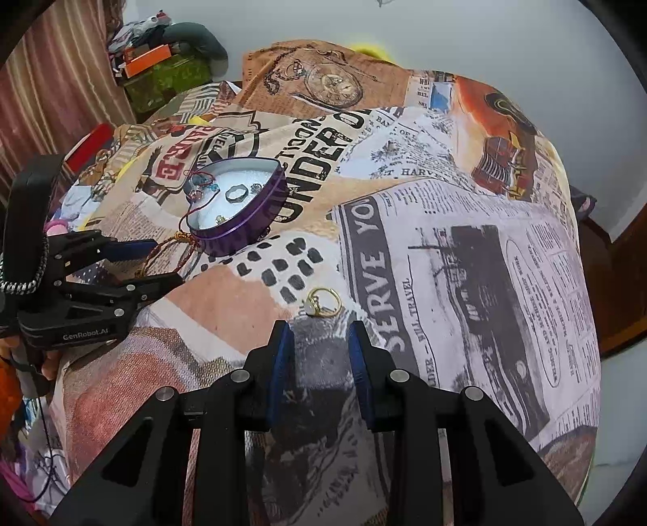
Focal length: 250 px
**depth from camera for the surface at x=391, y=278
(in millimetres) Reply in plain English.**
The scene depth at the surface at x=391, y=278 is 146 millimetres.

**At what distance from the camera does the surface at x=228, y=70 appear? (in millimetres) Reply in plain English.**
The z-distance from the camera to the surface at x=228, y=70 is 1196 millimetres.

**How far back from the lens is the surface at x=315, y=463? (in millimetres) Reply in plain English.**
From the viewpoint of this photo, the surface at x=315, y=463 is 84 millimetres away.

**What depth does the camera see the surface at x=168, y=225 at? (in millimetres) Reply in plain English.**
Along the camera's viewing axis, the surface at x=168, y=225 is 226 millimetres out.

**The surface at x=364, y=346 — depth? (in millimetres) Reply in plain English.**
Relative to the camera, the surface at x=364, y=346 sits at a depth of 95 millimetres.

